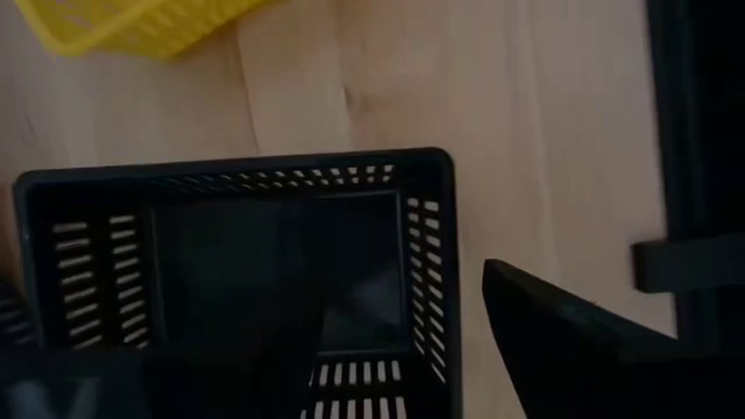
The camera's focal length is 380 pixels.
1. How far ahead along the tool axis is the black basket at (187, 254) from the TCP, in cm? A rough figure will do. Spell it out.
seven centimetres
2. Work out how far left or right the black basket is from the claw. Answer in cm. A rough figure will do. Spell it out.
eleven centimetres left
